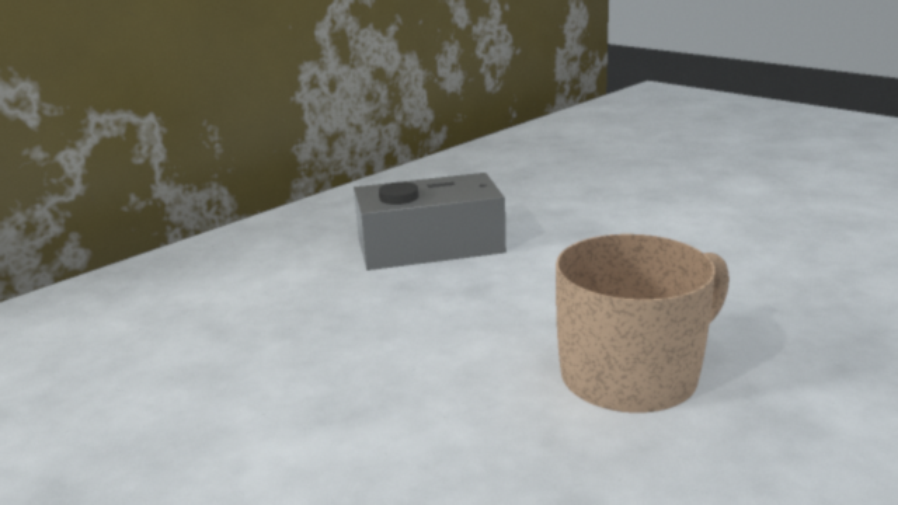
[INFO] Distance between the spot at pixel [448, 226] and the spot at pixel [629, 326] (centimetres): 24.7
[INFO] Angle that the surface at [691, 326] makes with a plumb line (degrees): 1
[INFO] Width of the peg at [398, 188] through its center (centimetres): 3.3
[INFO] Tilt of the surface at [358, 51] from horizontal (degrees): 90
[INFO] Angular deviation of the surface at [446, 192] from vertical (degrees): 88
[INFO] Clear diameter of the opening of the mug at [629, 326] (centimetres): 8.9
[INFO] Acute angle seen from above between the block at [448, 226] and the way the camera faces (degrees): 80
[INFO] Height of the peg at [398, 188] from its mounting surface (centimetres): 0.8
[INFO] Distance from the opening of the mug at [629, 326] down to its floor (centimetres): 7.3
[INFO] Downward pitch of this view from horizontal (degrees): 24
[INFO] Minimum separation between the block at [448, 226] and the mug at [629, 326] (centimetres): 15.4
